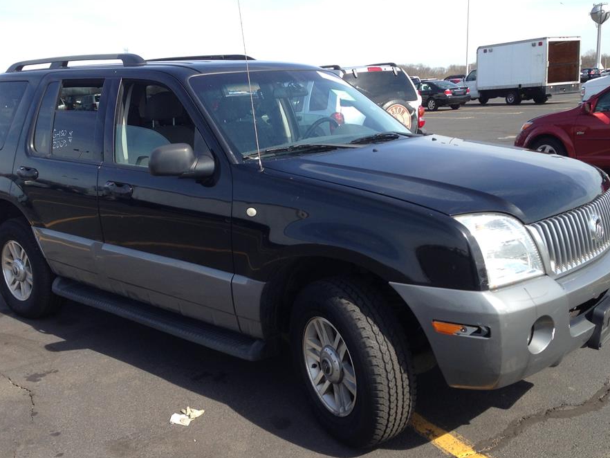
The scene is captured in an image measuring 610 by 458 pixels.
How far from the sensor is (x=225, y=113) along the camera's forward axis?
4.10 m

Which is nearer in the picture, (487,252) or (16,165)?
(487,252)

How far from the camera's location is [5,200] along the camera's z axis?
558 centimetres

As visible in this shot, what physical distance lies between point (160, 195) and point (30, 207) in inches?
65.2

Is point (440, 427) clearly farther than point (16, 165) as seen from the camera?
No

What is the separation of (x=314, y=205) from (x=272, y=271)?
446 millimetres

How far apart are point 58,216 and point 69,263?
354 mm

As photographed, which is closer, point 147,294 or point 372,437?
point 372,437

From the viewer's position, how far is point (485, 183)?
333 centimetres

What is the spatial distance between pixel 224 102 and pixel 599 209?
7.23 feet

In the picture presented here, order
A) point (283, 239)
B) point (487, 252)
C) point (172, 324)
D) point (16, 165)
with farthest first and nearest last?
point (16, 165), point (172, 324), point (283, 239), point (487, 252)

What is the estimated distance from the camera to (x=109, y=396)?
4212mm

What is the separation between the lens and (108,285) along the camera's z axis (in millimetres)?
4744

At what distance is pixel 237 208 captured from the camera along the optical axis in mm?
3721

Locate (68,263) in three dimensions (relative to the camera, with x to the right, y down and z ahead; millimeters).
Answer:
(-1732, 251, 5020)

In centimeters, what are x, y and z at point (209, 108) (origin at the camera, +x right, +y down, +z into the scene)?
(-56, -71, 407)

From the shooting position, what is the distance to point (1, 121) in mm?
5624

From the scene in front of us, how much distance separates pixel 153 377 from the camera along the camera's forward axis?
445 centimetres

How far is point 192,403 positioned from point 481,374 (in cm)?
181

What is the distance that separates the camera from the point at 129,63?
15.6 feet

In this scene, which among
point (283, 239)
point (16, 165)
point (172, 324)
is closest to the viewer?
point (283, 239)

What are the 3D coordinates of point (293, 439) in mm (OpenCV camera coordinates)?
(-60, 1103, 3603)

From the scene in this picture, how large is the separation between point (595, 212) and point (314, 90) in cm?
202
